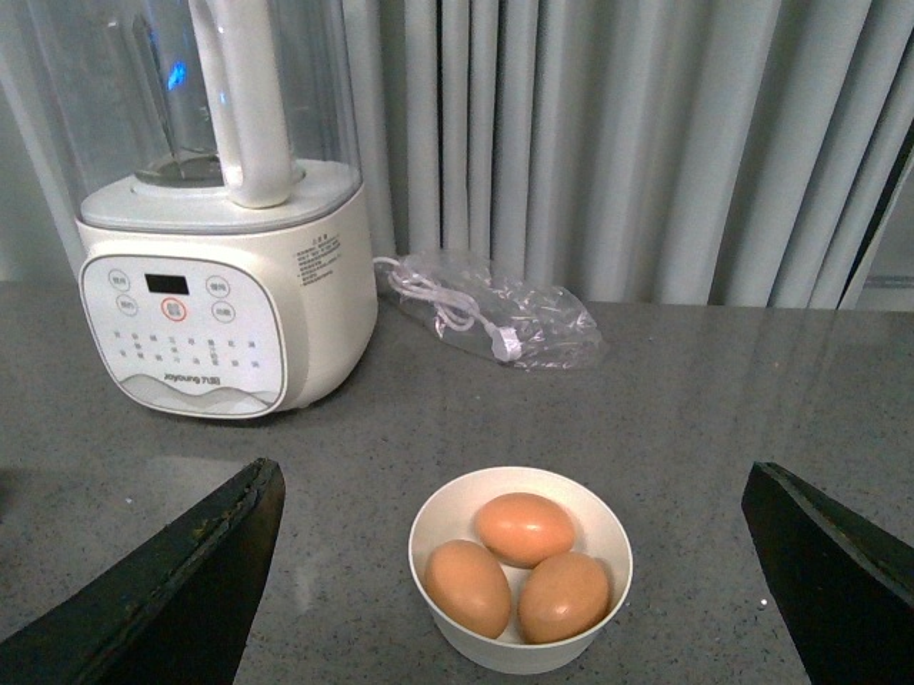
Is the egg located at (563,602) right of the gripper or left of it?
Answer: right
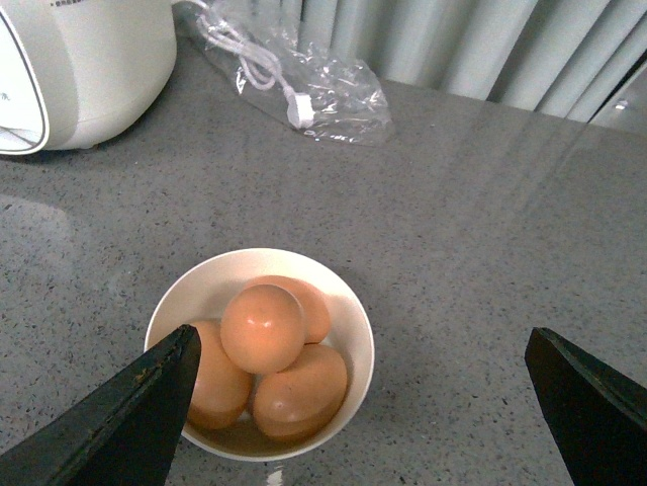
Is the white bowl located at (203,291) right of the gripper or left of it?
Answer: left
